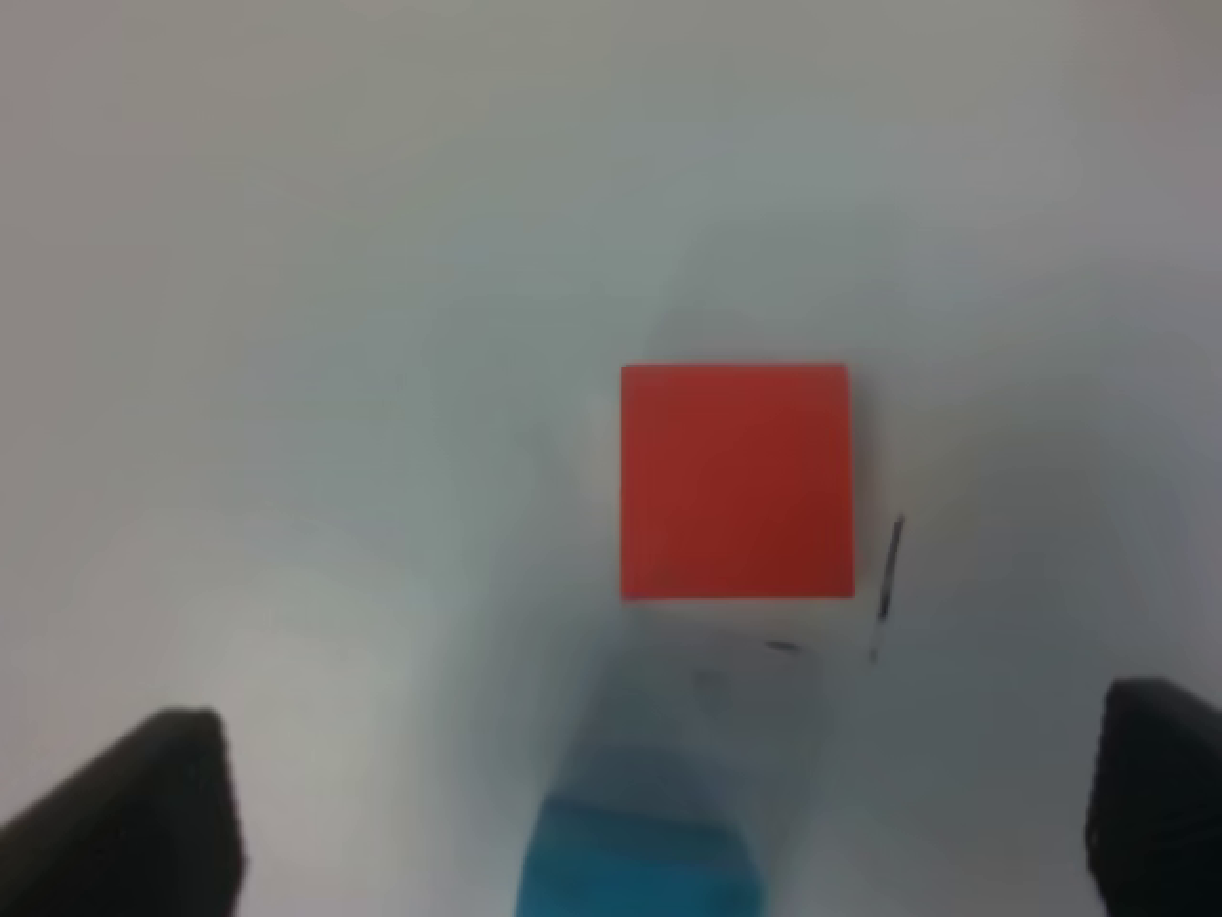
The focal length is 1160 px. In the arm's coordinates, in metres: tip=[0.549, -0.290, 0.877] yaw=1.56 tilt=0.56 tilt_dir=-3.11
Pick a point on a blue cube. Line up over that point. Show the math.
Blue cube: pixel (642, 860)
Spot straight below the gripper: (625, 704)
Gap right in the picture ≈ 0.001 m
Gap up in the picture ≈ -0.023 m
Picture right, in the arm's axes = (cos(yaw), sin(yaw)) = (cos(1.56), sin(1.56)) = (0.011, 1.000)
Picture up, in the arm's axes = (-sin(yaw), cos(yaw)) = (-1.000, 0.011)
Move = gap right * picture right + gap up * picture up = 0.001 * (0.011, 1.000) + (-0.023) * (-1.000, 0.011) = (0.023, 0.001) m
New position = tip + move = (0.549, -0.290) + (0.023, 0.001) = (0.572, -0.289) m
Length of the move = sqrt(0.023^2 + 0.001^2) = 0.023 m
Lined up already (within 0.02 m)? 0.023 >= 0.02, so no
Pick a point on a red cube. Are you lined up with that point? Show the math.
Red cube: pixel (736, 484)
Spot straight below the gripper: (625, 704)
Gap right in the picture ≈ 0.018 m
Gap up in the picture ≈ 0.037 m
Picture right, in the arm's axes = (cos(yaw), sin(yaw)) = (cos(1.56), sin(1.56)) = (0.011, 1.000)
Picture up, in the arm's axes = (-sin(yaw), cos(yaw)) = (-1.000, 0.011)
Move = gap right * picture right + gap up * picture up = 0.018 * (0.011, 1.000) + 0.037 * (-1.000, 0.011) = (-0.037, 0.018) m
New position = tip + move = (0.549, -0.290) + (-0.037, 0.018) = (0.512, -0.272) m
Length of the move = sqrt((-0.037)^2 + 0.018^2) = 0.041 m
Lined up (within 0.02 m)? 0.041 >= 0.02, so no
